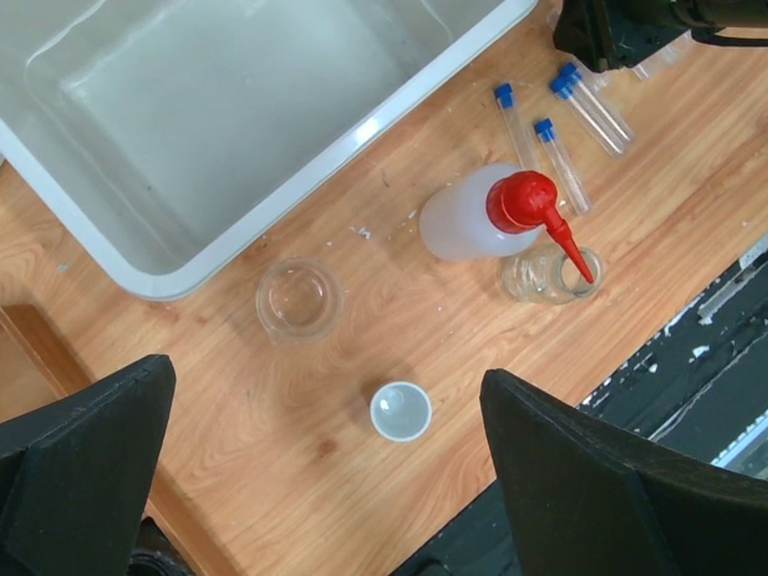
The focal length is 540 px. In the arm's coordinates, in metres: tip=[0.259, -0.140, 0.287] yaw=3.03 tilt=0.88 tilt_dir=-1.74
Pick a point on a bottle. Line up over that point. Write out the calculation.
Bottle: at (483, 217)
Going straight down, the gripper lands at: (301, 329)
Offset right in the picture: about 0.104 m
Offset up in the picture: about 0.073 m
Picture right, in the arm's axes = (cos(yaw), sin(yaw)) = (cos(3.03), sin(3.03)) = (-0.994, 0.111)
Picture up, in the arm's axes = (-sin(yaw), cos(yaw)) = (-0.111, -0.994)
Move = offset right * picture right + offset up * picture up = 0.104 * (-0.994, 0.111) + 0.073 * (-0.111, -0.994) = (-0.111, -0.061) m
Target = tip + move = (0.259, -0.140) + (-0.111, -0.061) = (0.148, -0.201) m
Distance to move = sqrt((-0.111)^2 + (-0.061)^2) = 0.127 m
Lined up before moving (within 0.02 m)? 0.127 >= 0.02, so no
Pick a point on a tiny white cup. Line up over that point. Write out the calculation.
Tiny white cup: at (400, 407)
Going straight down, the gripper lands at: (301, 329)
Offset right in the picture: about 0.075 m
Offset up in the picture: about -0.057 m
Picture right, in the arm's axes = (cos(yaw), sin(yaw)) = (cos(3.03), sin(3.03)) = (-0.994, 0.111)
Picture up, in the arm's axes = (-sin(yaw), cos(yaw)) = (-0.111, -0.994)
Move = offset right * picture right + offset up * picture up = 0.075 * (-0.994, 0.111) + (-0.057) * (-0.111, -0.994) = (-0.068, 0.065) m
Target = tip + move = (0.259, -0.140) + (-0.068, 0.065) = (0.191, -0.075) m
Distance to move = sqrt((-0.068)^2 + 0.065^2) = 0.094 m
Lined up before moving (within 0.02 m)? 0.094 >= 0.02, so no
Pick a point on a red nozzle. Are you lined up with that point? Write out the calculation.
Red nozzle: at (520, 199)
Going straight down, the gripper lands at: (301, 329)
Offset right in the picture: about 0.112 m
Offset up in the picture: about 0.077 m
Picture right, in the arm's axes = (cos(yaw), sin(yaw)) = (cos(3.03), sin(3.03)) = (-0.994, 0.111)
Picture up, in the arm's axes = (-sin(yaw), cos(yaw)) = (-0.111, -0.994)
Move = offset right * picture right + offset up * picture up = 0.112 * (-0.994, 0.111) + 0.077 * (-0.111, -0.994) = (-0.120, -0.064) m
Target = tip + move = (0.259, -0.140) + (-0.120, -0.064) = (0.139, -0.204) m
Distance to move = sqrt((-0.120)^2 + (-0.064)^2) = 0.136 m
Lined up (within 0.02 m)? 0.136 >= 0.02, so no
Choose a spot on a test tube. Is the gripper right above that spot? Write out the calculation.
Test tube: at (579, 202)
Going straight down, the gripper lands at: (301, 329)
Offset right in the picture: about 0.224 m
Offset up in the picture: about 0.108 m
Picture right, in the arm's axes = (cos(yaw), sin(yaw)) = (cos(3.03), sin(3.03)) = (-0.994, 0.111)
Picture up, in the arm's axes = (-sin(yaw), cos(yaw)) = (-0.111, -0.994)
Move = offset right * picture right + offset up * picture up = 0.224 * (-0.994, 0.111) + 0.108 * (-0.111, -0.994) = (-0.235, -0.082) m
Target = tip + move = (0.259, -0.140) + (-0.235, -0.082) = (0.024, -0.222) m
Distance to move = sqrt((-0.235)^2 + (-0.082)^2) = 0.249 m
Lined up (within 0.02 m)? 0.249 >= 0.02, so no
